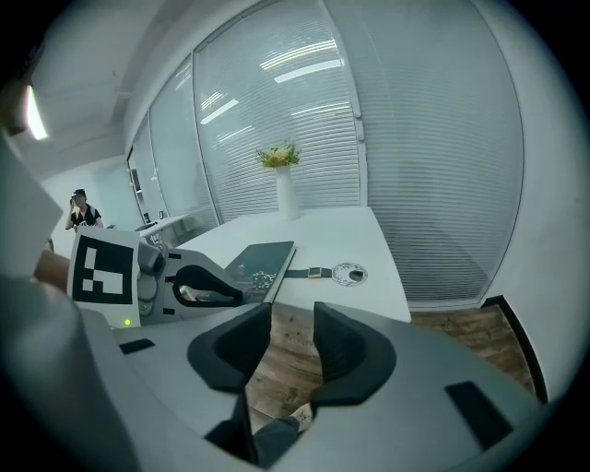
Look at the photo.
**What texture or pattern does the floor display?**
The floor displays a wood-grain pattern.

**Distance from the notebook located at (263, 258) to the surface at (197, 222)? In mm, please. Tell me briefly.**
Approximately 1309 millimetres.

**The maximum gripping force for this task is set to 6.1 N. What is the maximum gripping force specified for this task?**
6.1 N

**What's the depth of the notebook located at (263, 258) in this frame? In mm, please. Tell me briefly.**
About 302 millimetres from the camera.

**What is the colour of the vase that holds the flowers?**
The vase is white.

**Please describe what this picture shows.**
A wide-angle gripper camera views a table holding a vase of flowers, a dark book or notebook and a few small items, in an office-like room with a person in the background.

